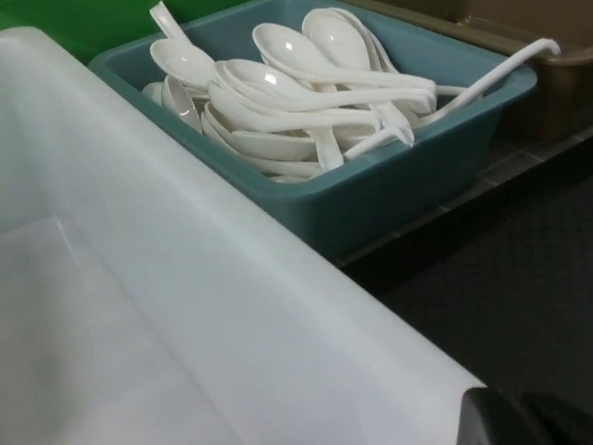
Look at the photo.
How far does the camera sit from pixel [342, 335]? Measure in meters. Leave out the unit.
0.241
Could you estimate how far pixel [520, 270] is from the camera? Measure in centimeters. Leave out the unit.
46.1
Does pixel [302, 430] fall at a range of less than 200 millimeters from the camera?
Nope.
